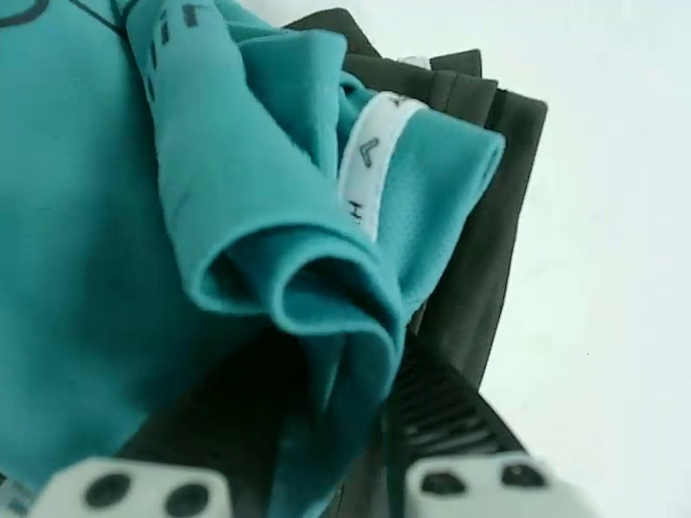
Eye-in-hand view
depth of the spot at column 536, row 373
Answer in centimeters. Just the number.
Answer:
25
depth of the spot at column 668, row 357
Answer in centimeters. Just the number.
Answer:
28
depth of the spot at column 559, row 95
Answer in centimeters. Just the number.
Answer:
24
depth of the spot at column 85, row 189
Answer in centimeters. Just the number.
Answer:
12
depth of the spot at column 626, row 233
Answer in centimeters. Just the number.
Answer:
26
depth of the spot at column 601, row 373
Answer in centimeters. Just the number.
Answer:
26
